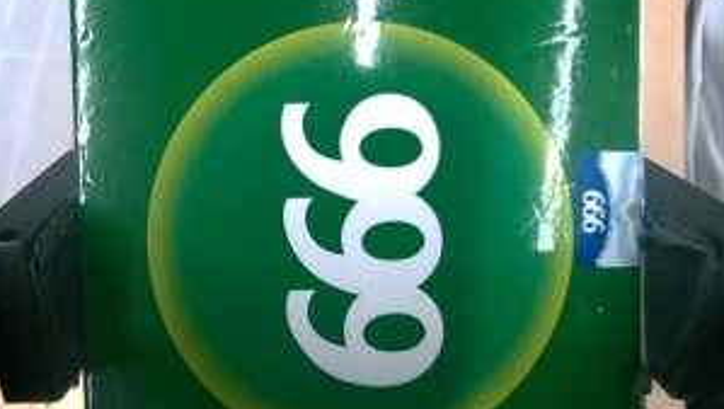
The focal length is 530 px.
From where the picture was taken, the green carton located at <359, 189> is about 7.2 centimeters away.
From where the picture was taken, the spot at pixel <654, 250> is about 7.7 centimeters away.
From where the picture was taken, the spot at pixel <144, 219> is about 7.2 centimeters away.
